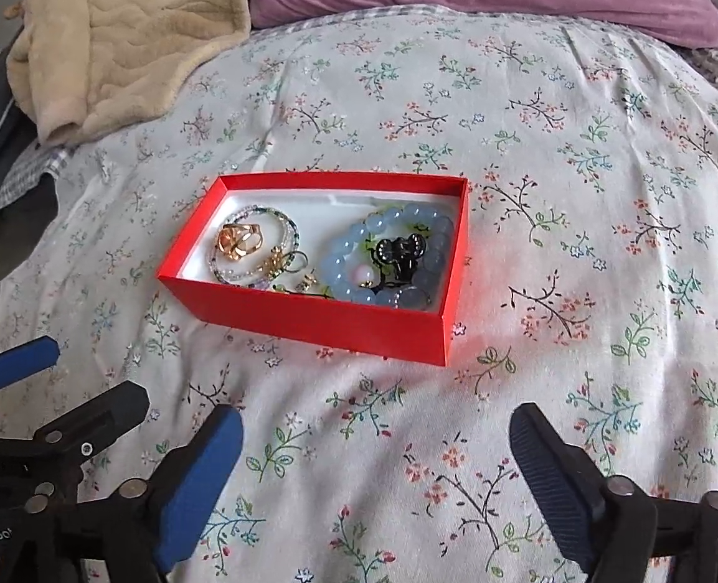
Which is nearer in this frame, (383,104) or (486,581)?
(486,581)

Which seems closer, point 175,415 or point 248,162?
point 175,415

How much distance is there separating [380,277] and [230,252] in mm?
97

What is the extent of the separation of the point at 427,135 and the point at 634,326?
0.228m

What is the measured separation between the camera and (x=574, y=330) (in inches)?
7.59

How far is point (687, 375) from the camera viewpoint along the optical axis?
157mm

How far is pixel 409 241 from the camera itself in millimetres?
200

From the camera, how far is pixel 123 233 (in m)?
0.354

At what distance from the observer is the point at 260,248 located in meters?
0.244

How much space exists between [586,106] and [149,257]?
424 millimetres

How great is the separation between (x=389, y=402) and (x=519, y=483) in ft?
0.267

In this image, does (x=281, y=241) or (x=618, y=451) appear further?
(x=281, y=241)

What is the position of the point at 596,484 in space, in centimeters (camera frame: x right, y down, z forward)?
(4.9, 4.0, 6.1)

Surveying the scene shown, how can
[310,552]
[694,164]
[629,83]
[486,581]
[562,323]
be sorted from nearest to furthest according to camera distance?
1. [486,581]
2. [310,552]
3. [562,323]
4. [694,164]
5. [629,83]

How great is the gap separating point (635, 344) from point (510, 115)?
22.7cm

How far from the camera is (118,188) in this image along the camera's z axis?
45.8cm

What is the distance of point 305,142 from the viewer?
35.0 cm

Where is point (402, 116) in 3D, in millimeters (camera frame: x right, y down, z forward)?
(39, -164, 330)

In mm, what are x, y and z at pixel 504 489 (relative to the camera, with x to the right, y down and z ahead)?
(70, 96, 159)

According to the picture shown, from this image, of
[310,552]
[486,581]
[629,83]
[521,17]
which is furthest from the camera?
[521,17]

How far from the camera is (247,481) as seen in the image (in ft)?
0.641

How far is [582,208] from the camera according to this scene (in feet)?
0.777

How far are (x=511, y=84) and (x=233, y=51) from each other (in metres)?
0.413
